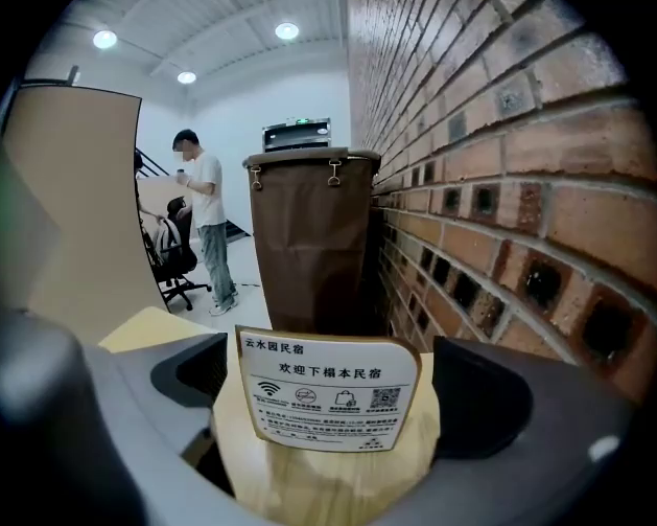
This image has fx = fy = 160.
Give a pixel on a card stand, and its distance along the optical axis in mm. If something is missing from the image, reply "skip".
(328,385), 80 millimetres
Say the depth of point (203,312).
Roughly 1248 millimetres.
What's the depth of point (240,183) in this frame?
The camera is 3868 millimetres from point (240,183).
